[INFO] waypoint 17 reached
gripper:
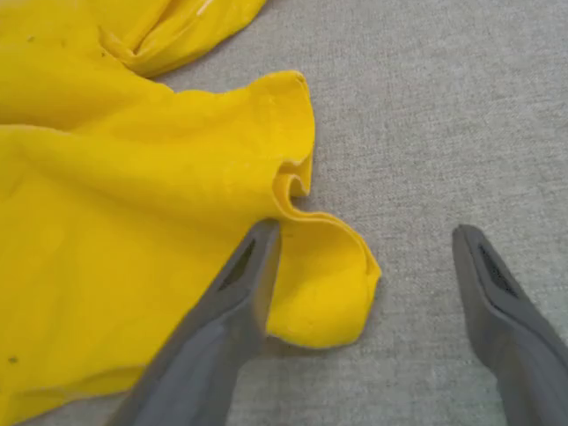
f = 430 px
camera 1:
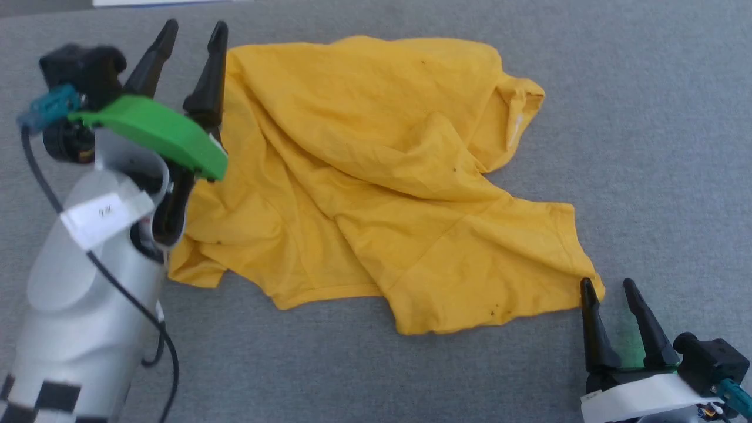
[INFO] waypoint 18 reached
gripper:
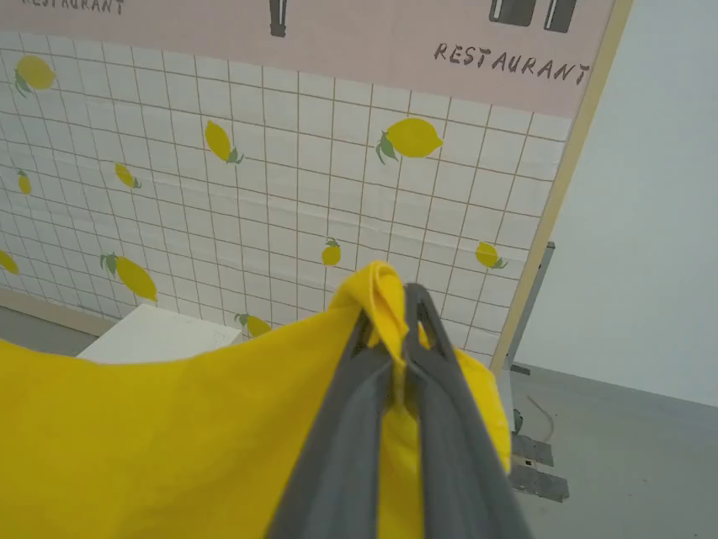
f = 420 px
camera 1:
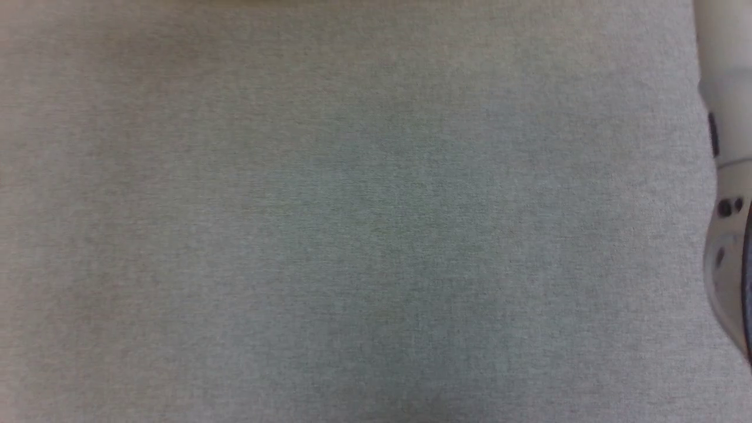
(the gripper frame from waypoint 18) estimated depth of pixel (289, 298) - 28.1 inches
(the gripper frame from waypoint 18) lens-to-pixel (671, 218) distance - 24.8 inches
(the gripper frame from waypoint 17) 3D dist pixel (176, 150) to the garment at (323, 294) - 3.2 inches
